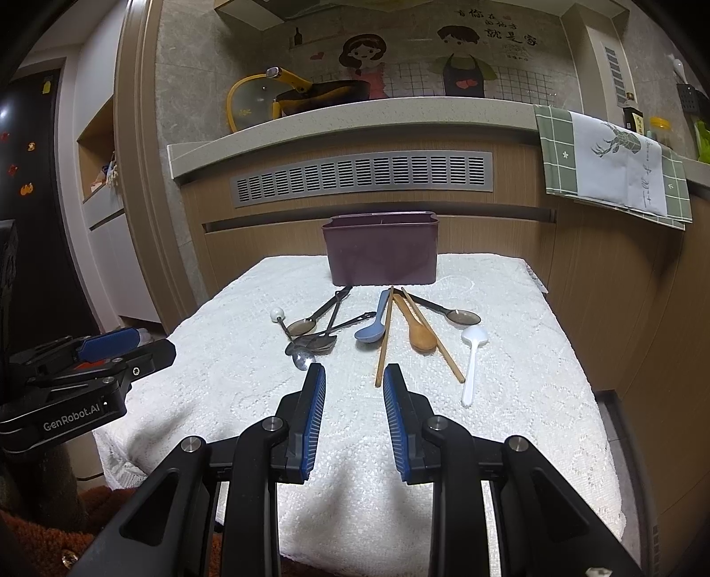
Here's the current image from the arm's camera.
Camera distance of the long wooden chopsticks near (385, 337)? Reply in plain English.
The long wooden chopsticks near (385, 337) sits about 32.9 cm away.
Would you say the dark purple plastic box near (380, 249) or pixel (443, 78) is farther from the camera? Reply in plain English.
Looks like pixel (443, 78).
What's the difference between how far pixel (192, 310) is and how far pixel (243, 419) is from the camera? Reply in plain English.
Pixel (192, 310) is 48.6 cm farther back.
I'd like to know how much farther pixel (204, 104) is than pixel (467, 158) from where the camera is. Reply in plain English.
Approximately 18.7 cm.
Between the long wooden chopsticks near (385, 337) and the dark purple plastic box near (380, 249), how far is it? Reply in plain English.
16.0 cm or so.
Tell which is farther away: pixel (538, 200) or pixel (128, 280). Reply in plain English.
Pixel (128, 280).
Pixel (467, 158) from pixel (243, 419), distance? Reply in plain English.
Somewhere around 55.2 cm.
